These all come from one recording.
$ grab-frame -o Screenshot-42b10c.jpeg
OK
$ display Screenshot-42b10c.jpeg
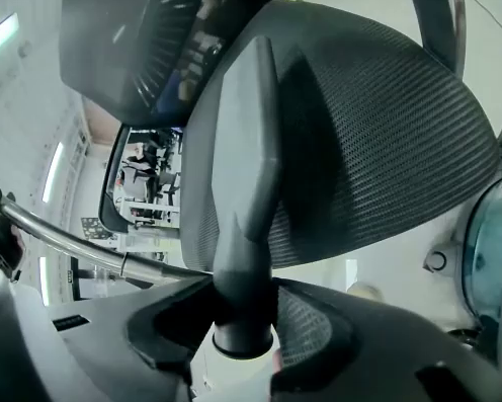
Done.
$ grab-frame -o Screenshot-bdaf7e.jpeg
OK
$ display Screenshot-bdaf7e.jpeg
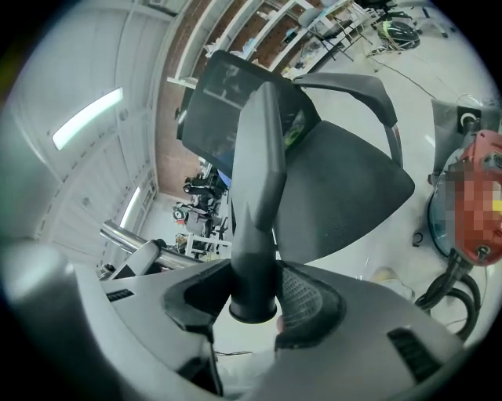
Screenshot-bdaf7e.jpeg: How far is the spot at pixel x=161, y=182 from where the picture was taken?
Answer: about 4.32 meters
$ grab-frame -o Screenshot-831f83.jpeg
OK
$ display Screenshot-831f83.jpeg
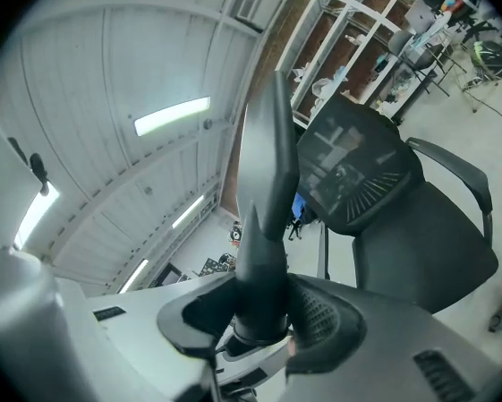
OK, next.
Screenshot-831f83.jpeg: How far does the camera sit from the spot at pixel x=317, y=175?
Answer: about 0.62 meters
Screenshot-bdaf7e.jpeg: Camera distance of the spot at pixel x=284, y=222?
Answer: about 0.50 meters
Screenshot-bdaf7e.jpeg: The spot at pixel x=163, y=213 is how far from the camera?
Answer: about 4.60 meters
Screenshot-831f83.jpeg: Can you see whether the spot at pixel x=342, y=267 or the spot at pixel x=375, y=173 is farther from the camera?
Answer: the spot at pixel x=342, y=267
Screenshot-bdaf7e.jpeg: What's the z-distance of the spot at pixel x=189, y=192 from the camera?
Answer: about 2.53 meters
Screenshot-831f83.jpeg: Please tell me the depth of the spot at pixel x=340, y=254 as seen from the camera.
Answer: about 1.32 meters
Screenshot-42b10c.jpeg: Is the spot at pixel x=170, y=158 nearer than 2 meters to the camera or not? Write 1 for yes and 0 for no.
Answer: 0
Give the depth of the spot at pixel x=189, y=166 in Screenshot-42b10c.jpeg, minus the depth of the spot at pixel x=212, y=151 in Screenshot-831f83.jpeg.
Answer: -3.48 meters
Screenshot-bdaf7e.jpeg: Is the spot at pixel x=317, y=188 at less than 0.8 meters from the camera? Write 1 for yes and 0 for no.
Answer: 1
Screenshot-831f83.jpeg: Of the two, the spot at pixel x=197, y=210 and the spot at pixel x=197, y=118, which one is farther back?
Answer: the spot at pixel x=197, y=210
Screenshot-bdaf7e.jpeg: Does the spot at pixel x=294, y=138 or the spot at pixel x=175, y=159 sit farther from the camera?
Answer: the spot at pixel x=175, y=159
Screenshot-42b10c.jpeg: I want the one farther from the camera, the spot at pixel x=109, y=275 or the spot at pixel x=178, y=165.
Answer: the spot at pixel x=109, y=275
